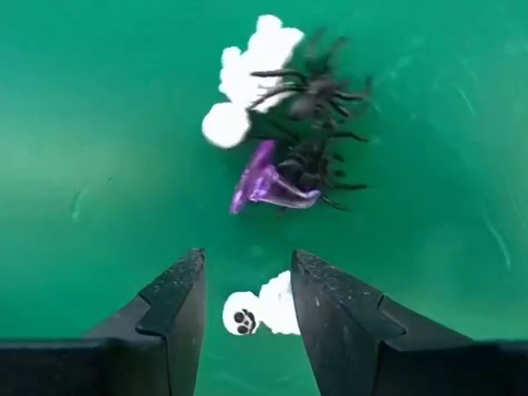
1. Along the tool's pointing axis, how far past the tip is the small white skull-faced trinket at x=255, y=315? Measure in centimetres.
About 0.8cm.
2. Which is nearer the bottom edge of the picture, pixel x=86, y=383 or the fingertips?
Pixel x=86, y=383 is nearer the bottom of the picture than the fingertips.
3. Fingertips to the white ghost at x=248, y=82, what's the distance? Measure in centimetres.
The fingertips are 5.3cm from the white ghost at x=248, y=82.
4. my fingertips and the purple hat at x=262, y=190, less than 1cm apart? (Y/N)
N.
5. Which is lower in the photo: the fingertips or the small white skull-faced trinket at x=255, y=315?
In the photo, the small white skull-faced trinket at x=255, y=315 appears lower than the fingertips.
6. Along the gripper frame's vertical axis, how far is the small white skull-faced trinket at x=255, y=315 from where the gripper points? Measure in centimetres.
The TCP, moving up or down in the gripper's frame to center on the small white skull-faced trinket at x=255, y=315, needs to go 2.5cm down.
